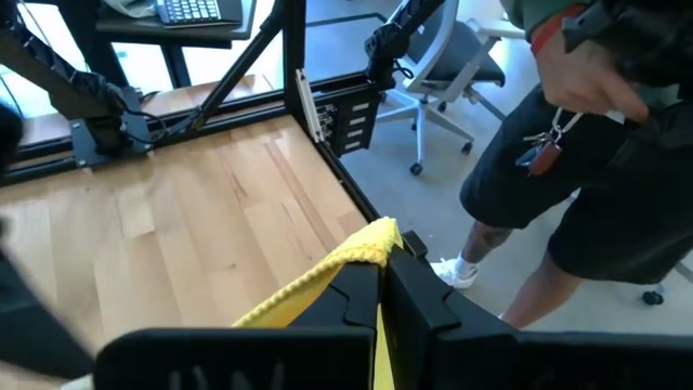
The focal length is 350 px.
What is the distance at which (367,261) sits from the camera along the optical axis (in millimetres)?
89

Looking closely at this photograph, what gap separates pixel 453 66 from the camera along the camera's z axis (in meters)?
1.543

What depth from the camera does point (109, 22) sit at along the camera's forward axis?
82.9 cm

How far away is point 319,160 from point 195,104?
31.1cm

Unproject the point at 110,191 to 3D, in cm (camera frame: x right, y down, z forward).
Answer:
(-42.9, -1.3, 62.3)

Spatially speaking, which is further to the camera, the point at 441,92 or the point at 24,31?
the point at 441,92

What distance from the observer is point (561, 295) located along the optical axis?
91.2 centimetres

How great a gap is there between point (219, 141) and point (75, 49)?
1.592ft

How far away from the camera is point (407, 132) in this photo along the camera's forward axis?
2100 millimetres

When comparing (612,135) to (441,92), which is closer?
(612,135)

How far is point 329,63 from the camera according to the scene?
2.312m

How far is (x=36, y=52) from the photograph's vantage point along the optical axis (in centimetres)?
41.6

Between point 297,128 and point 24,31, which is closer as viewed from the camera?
point 24,31

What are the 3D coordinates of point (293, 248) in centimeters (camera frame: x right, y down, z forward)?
(-9.5, 8.5, 59.6)

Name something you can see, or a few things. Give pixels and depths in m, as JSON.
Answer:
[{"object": "person", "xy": [586, 163], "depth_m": 0.675}]

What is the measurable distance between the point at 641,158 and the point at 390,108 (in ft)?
5.331

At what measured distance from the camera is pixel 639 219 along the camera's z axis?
65.2 cm

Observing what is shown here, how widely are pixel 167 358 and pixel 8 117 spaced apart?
0.604 feet
